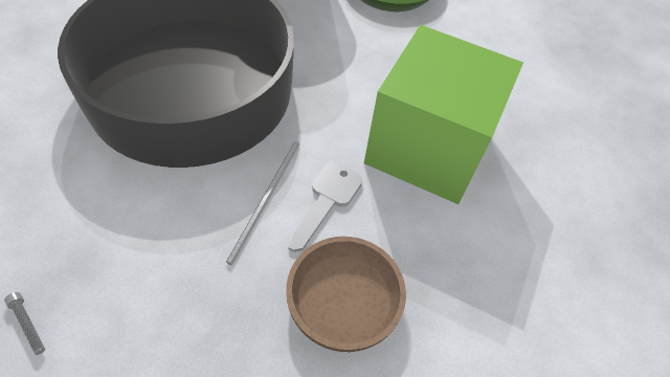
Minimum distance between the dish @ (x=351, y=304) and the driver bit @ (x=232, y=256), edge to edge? 2.8 cm.
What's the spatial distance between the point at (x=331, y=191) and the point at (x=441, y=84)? 7.3 cm.
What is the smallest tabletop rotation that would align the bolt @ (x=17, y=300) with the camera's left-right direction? 51 deg.
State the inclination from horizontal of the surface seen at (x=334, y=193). 1 deg.
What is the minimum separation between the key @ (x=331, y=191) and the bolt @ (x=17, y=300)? 10.5 cm.
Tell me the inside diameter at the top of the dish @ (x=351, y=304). 4.6 cm.
